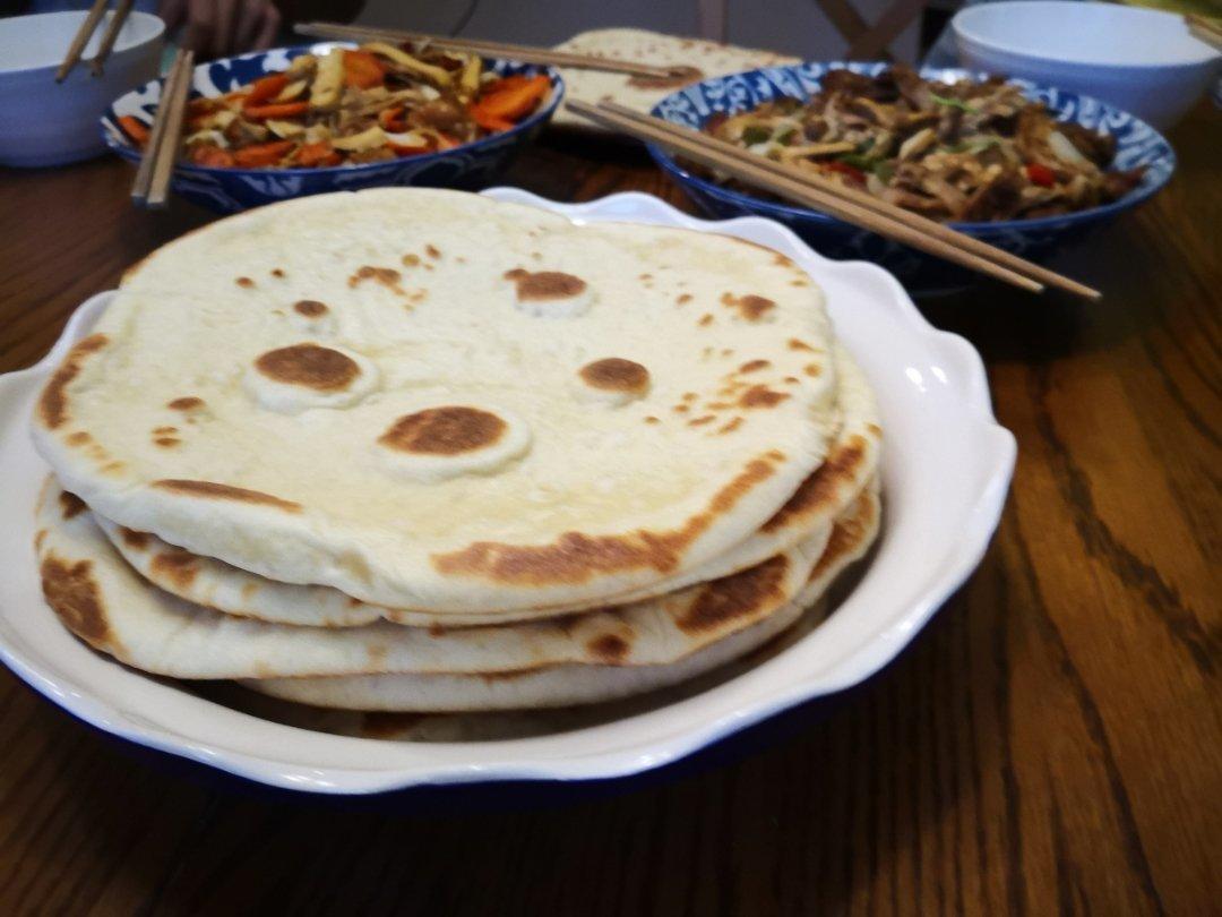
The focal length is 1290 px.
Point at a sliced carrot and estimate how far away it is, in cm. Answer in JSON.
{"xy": [508, 102], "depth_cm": 64.2}
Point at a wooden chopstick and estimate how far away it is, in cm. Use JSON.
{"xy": [877, 208], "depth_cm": 46.7}
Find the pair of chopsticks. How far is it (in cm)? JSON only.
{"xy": [833, 198], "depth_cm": 47.0}
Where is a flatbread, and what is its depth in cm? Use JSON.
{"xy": [449, 396], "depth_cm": 37.1}
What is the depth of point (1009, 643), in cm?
36.9
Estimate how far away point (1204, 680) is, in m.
0.355
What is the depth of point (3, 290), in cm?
54.6
